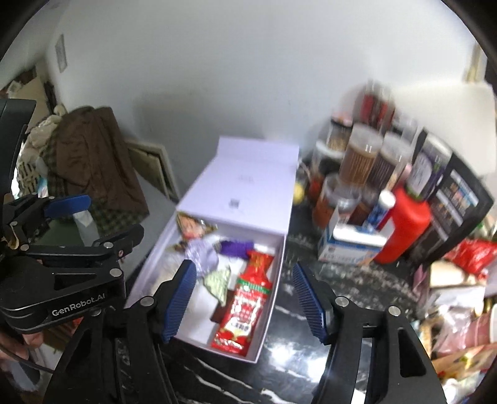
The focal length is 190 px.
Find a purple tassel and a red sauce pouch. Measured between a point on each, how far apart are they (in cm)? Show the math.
Purple tassel: at (234, 246), depth ≈ 36.4 cm
Red sauce pouch: at (245, 307), depth ≈ 27.6 cm
Difference across the image ≈ 8.6 cm
Depth difference = 36.4 - 27.6 = 8.8 cm
Straight-line distance = √(difference across the image² + depth difference²) = √(8.6² + 8.8²) = 12.3 cm
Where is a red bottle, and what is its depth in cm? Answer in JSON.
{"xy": [403, 226], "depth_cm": 25.3}
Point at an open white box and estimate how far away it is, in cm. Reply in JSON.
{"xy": [273, 298], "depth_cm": 25.8}
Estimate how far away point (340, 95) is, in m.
0.356
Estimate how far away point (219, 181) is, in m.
0.426
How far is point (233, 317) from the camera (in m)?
0.264
